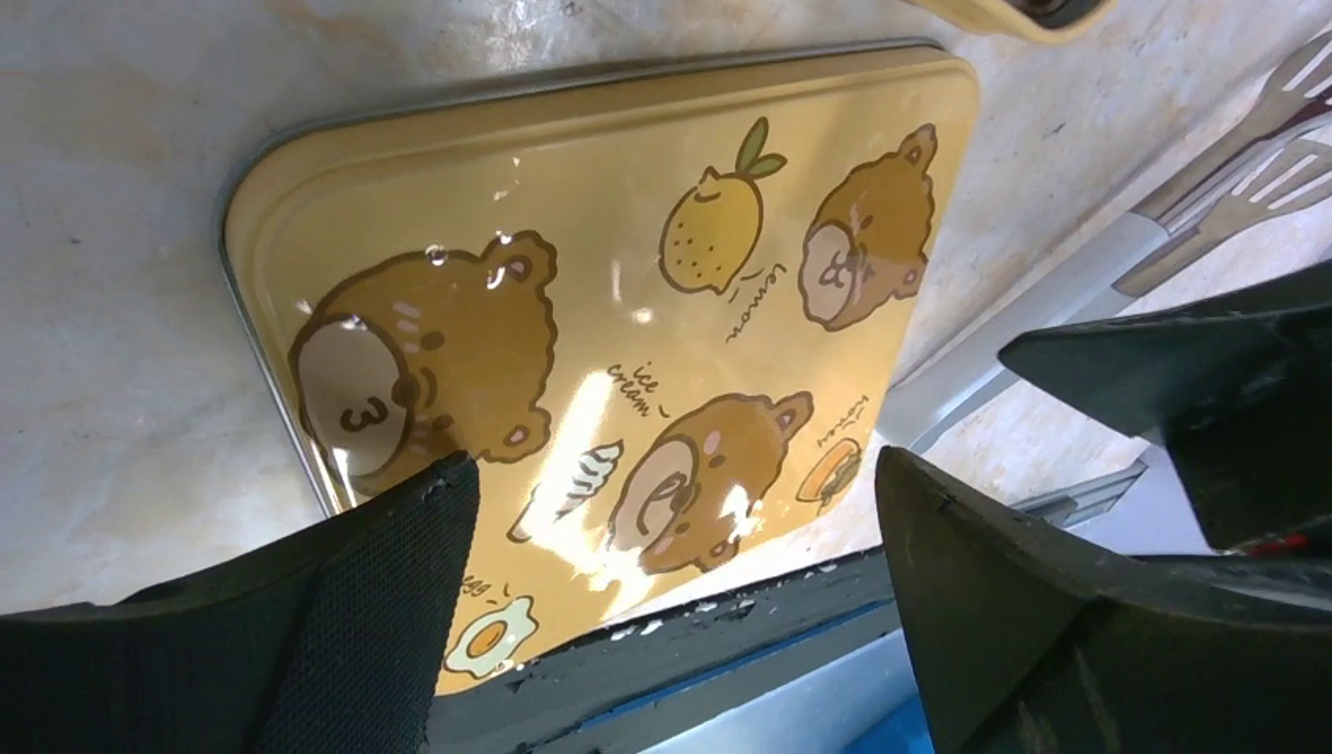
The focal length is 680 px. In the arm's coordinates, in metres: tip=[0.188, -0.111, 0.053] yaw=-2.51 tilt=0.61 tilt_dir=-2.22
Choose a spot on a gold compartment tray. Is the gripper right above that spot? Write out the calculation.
Gold compartment tray: at (575, 281)
Where the gripper would land: (612, 392)
Error right in the image ≈ -0.008 m
Error up in the image ≈ 0.036 m
Image right, in the arm's axes = (cos(yaw), sin(yaw)) = (cos(-2.51), sin(-2.51)) = (-0.807, -0.590)
Image up, in the arm's axes = (-sin(yaw), cos(yaw)) = (0.590, -0.807)
Move = error right · image right + error up · image up = -0.008 · (-0.807, -0.590) + 0.036 · (0.590, -0.807) = (0.028, -0.024) m
Goal = tip + move = (0.188, -0.111) + (0.028, -0.024) = (0.216, -0.135) m
Length of the move = √(0.028² + (-0.024)²) = 0.037 m
Lined up (within 0.02 m)? 0.037 ≥ 0.02, so no
